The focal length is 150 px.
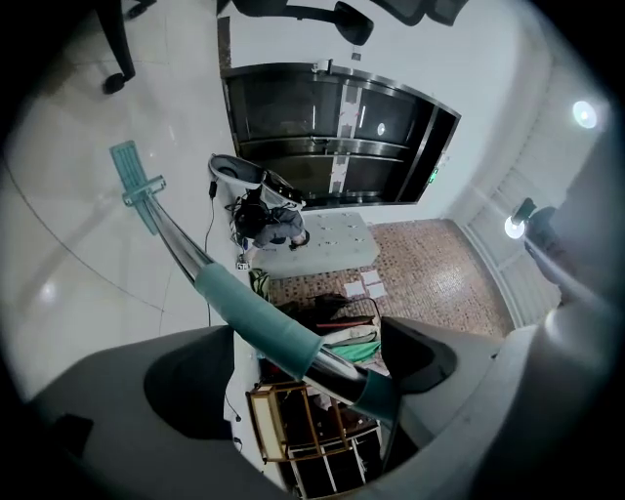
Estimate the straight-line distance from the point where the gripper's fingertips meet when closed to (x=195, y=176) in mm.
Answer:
1086

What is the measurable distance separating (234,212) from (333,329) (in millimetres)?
1574

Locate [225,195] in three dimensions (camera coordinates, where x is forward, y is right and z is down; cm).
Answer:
(119.4, -80.1, -50.3)

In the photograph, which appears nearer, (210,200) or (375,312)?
(210,200)

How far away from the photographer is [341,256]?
212.3 cm

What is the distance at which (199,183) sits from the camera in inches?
30.30

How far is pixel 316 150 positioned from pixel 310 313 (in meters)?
2.227

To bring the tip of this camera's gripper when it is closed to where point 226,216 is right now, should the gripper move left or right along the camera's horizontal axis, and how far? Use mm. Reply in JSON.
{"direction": "left", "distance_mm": 776}

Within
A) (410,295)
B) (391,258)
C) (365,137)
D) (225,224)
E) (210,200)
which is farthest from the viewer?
(391,258)

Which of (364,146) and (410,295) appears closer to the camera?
(364,146)

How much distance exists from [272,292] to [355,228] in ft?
5.650

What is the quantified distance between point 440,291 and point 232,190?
3.752 metres

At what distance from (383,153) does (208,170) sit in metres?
2.474

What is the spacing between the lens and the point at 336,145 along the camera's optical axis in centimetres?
186.5

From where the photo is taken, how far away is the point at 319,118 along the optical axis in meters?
1.511

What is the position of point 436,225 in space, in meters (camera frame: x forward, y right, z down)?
(3.444, 3.510, -0.722)

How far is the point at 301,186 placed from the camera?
2.333 m

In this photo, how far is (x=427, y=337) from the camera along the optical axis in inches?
2.45

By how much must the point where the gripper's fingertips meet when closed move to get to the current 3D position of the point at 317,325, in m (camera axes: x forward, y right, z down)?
(1.345, 0.049, 0.742)

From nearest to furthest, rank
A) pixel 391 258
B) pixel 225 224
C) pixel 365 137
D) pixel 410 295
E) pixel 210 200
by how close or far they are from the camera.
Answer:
pixel 210 200, pixel 225 224, pixel 365 137, pixel 410 295, pixel 391 258

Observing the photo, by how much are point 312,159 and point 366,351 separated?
2.606m

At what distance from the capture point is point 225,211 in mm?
1179

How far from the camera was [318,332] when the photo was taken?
4.689ft

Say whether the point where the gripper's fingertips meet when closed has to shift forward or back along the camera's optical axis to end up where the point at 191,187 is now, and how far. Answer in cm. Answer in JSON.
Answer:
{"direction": "forward", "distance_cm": 57.2}

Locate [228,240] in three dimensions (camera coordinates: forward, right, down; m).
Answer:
(1.180, -0.734, -0.085)

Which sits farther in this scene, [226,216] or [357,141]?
[357,141]

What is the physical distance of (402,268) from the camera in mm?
2550
